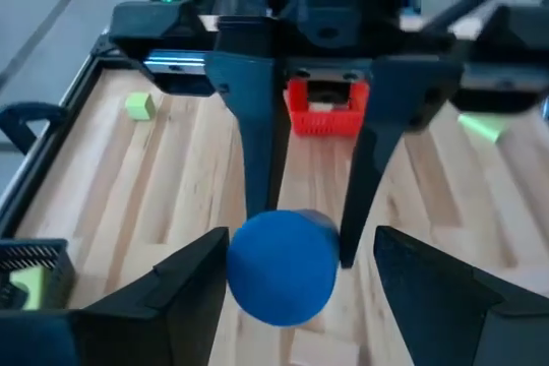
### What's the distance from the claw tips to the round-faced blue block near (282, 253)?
roughly 0.019m

